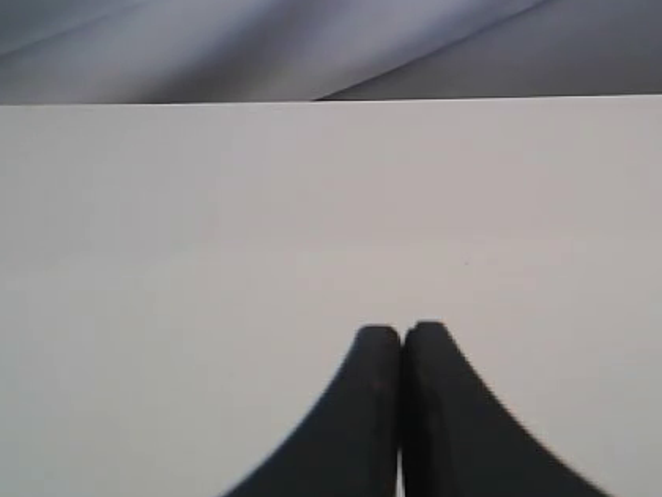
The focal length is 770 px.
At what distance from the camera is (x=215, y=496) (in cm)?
34.6

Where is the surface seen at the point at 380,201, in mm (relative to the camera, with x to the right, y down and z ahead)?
(35, -34, 547)

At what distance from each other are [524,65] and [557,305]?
0.62 m

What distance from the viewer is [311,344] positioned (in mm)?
423

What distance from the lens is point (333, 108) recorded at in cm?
69.0

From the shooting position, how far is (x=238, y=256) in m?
0.50

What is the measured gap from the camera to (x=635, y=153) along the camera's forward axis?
59.2cm

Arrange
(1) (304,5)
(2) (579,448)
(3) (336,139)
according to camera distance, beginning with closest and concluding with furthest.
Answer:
1. (2) (579,448)
2. (3) (336,139)
3. (1) (304,5)

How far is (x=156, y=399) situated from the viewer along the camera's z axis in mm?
396

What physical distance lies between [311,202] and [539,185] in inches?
6.57

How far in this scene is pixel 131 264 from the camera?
49.4 cm

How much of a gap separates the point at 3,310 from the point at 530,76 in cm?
73.9

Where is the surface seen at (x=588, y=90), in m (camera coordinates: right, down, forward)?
(0.344, -0.210, 1.006)

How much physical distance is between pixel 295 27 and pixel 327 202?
46.6 centimetres

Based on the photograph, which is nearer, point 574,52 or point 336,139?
point 336,139

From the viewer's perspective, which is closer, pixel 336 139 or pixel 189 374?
pixel 189 374

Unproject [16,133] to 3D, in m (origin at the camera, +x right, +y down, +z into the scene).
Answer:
(-0.258, -0.096, 0.664)

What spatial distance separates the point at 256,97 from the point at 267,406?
67.0cm

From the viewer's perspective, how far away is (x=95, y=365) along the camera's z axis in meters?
0.42

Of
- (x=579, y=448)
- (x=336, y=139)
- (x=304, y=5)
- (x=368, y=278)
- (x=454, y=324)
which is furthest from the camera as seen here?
(x=304, y=5)

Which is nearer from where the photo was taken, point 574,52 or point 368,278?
point 368,278

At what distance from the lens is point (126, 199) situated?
0.56m

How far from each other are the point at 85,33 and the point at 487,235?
2.138ft
